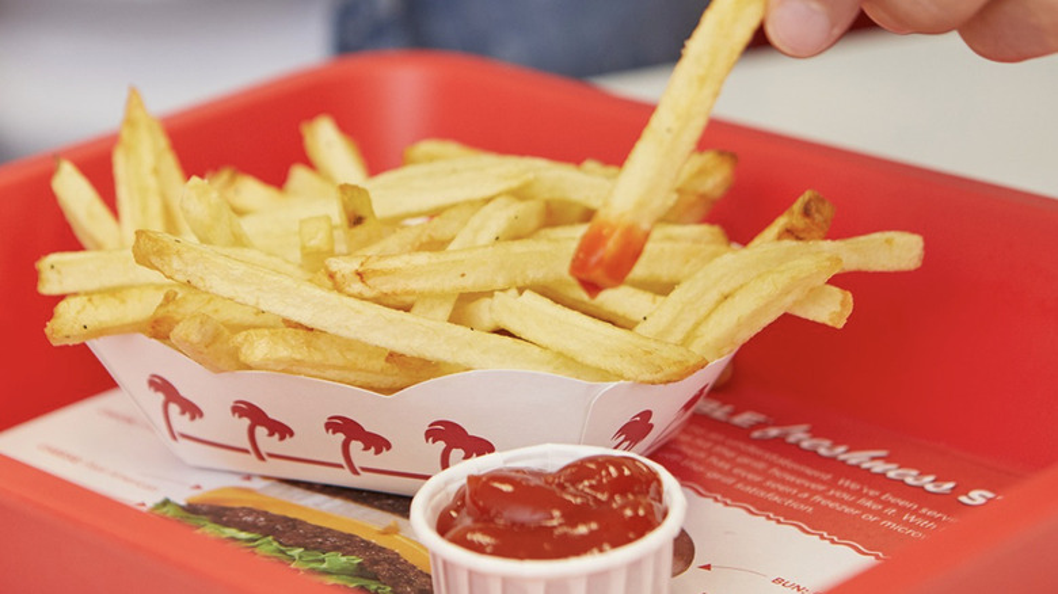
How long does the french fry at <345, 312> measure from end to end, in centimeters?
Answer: Taking its longest dimension, the french fry at <345, 312> measures about 10.0 centimeters.
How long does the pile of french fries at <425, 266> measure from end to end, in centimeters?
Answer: Taking its longest dimension, the pile of french fries at <425, 266> measures about 18.7 centimeters.
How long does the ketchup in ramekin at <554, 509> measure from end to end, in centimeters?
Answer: Taking its longest dimension, the ketchup in ramekin at <554, 509> measures about 4.2 centimeters.
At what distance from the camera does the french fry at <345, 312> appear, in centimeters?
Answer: The camera is separated from the french fry at <345, 312> by 40.7 centimeters.
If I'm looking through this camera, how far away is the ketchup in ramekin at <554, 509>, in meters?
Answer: The ketchup in ramekin at <554, 509> appears at a camera distance of 0.365 meters.
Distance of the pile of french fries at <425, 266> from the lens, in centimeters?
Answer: Relative to the camera, the pile of french fries at <425, 266> sits at a depth of 41.3 centimeters.
